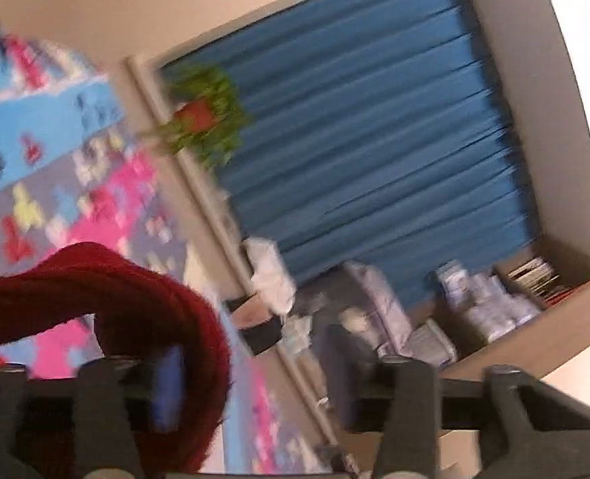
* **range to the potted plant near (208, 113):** 6.5 ft
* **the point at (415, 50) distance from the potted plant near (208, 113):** 3.9 ft
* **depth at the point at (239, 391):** 4.0 ft
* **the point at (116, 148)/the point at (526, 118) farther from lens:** the point at (526, 118)
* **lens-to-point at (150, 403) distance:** 0.3 ft
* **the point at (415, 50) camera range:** 8.0 ft
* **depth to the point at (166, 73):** 6.4 ft
